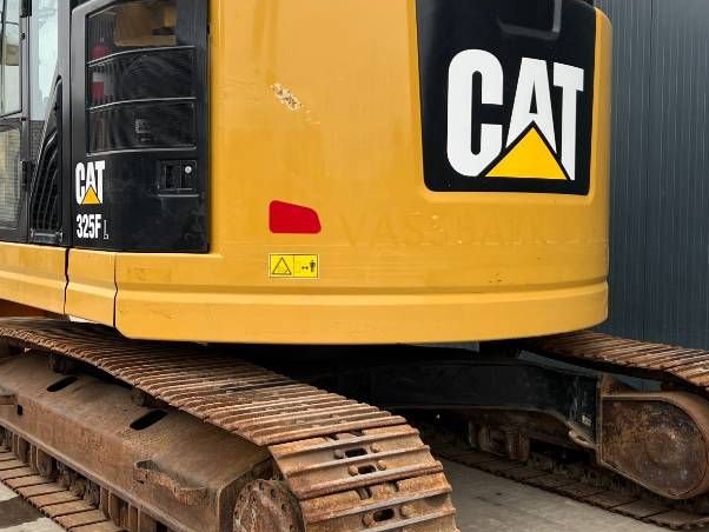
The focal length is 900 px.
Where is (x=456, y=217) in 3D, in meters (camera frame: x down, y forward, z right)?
(-0.20, 3.69, 0.41)

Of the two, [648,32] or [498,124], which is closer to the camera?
[498,124]

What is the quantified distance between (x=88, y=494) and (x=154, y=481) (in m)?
1.02

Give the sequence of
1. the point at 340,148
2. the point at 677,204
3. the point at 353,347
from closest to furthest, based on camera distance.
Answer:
1. the point at 340,148
2. the point at 353,347
3. the point at 677,204

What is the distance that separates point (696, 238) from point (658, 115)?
2.83 ft

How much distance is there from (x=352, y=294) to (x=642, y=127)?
3472mm

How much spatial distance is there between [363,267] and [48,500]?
2.30m

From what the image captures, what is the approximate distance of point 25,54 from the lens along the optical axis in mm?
4670

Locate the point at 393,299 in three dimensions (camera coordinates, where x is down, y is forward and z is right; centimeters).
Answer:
(13, 360, 16)

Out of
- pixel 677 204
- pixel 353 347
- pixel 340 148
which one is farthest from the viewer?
pixel 677 204

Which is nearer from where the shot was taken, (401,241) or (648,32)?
(401,241)

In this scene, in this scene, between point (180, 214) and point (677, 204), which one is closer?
point (180, 214)

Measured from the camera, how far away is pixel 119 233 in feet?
12.4

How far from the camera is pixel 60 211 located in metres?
4.28

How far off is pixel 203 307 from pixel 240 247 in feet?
0.97

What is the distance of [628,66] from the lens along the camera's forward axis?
6322 millimetres

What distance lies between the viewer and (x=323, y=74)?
356 centimetres

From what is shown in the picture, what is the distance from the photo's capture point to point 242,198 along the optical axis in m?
3.57

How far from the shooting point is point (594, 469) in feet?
16.9

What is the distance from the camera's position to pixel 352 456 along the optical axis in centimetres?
314

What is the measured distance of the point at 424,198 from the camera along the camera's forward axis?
364 centimetres

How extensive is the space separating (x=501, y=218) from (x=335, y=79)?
905mm

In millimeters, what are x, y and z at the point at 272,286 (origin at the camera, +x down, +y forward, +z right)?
(81, 3583, -327)
